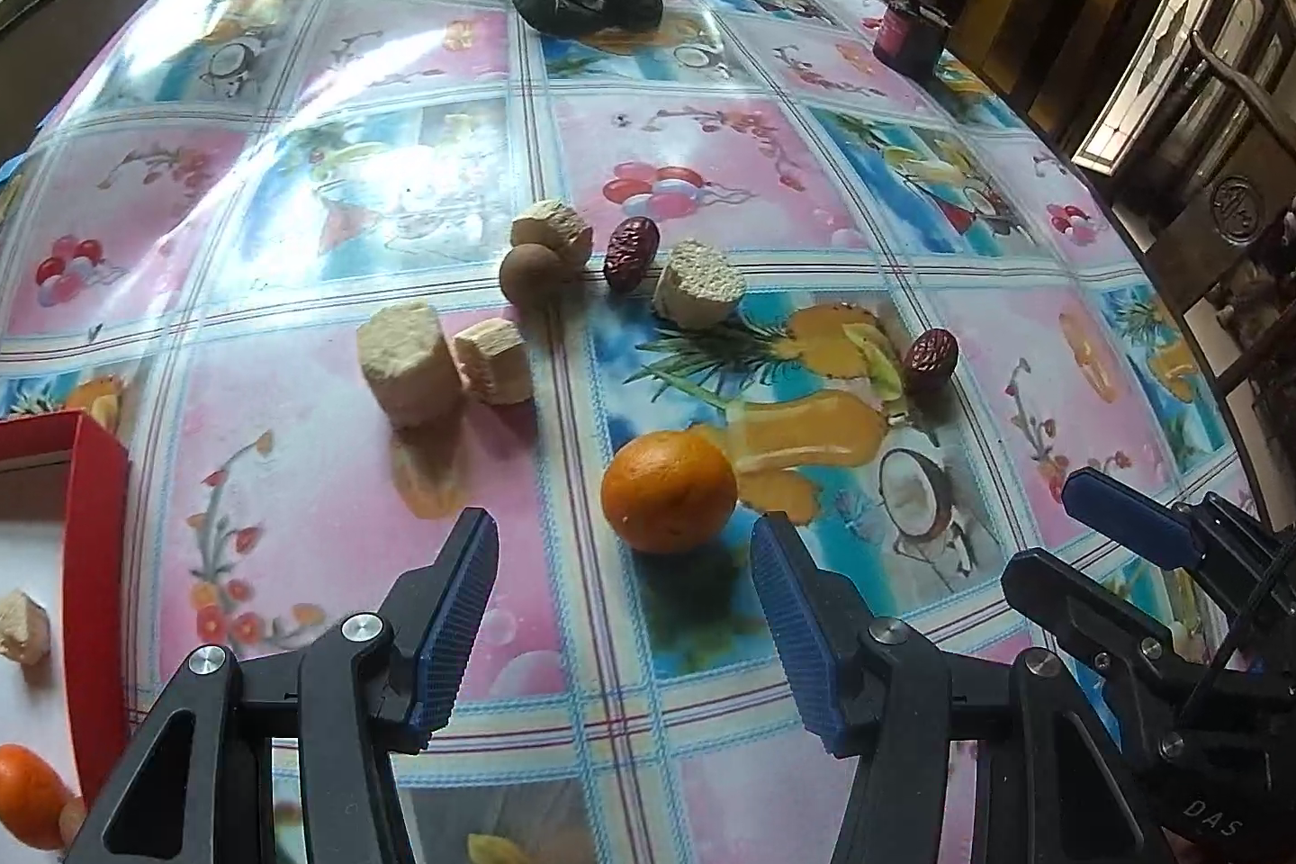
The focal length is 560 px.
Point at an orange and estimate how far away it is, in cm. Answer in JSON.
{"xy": [666, 492], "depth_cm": 12.8}
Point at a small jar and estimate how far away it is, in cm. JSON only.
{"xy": [911, 37], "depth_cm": 33.4}
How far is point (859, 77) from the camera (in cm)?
33.8
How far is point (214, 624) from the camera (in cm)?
11.9
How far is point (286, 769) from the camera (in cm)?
10.2
